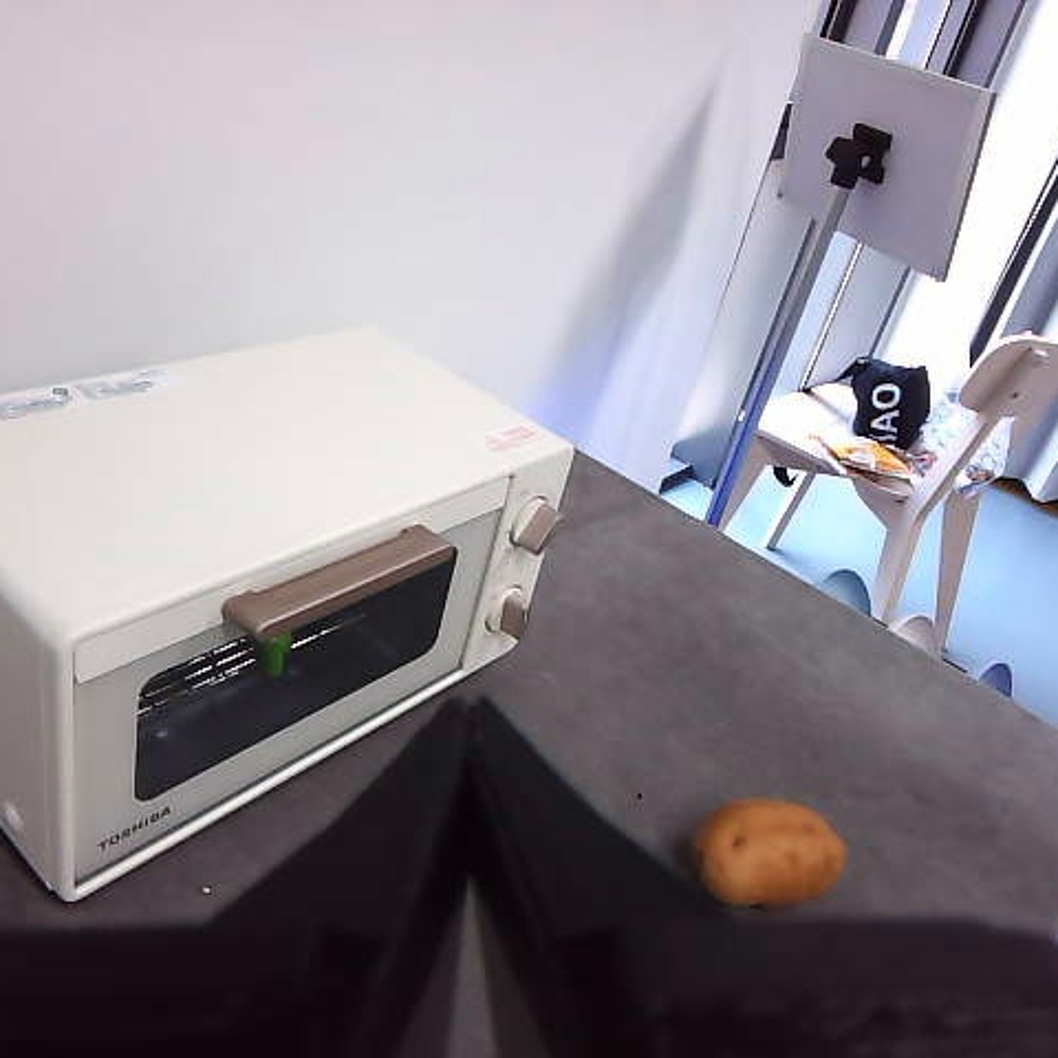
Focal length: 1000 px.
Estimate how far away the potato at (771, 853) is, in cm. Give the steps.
Physical size ≈ 9.3 cm
Edge pixels: (695, 853), (847, 853)
Apparent size = 847 - 695 = 152 px
Depth = focal length · physical size / apparent size = 1000 · 9.3 / 152 = 61.2 cm
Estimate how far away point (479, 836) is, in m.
0.109
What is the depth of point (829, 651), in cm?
87.4
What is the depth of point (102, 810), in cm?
49.1
